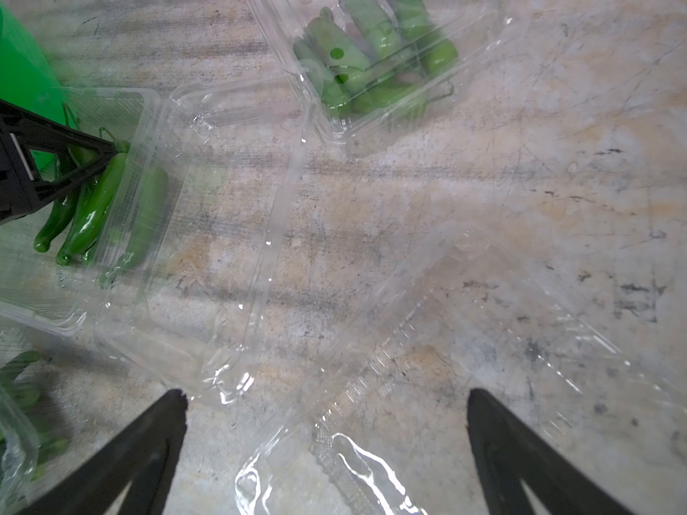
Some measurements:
### Would the point at (219, 159) be more than 6 in from the camera in this shot? (Y/N)
Y

### What depth does the camera see the point at (349, 35) at?
8.6 in

### Say the depth of the point at (219, 449).
7.8 in

### Camera distance of the point at (195, 24)?
11.5 in

### Could you work out the distance between the point at (132, 324) and the point at (349, 35)?
10.9 in

### how far apart the point at (195, 24) and the point at (219, 159)
6.5 in

### What's the range from the camera to the point at (541, 483)?
2.8 in

### What's the distance from my viewpoint to the point at (663, 262)?
7.2 in

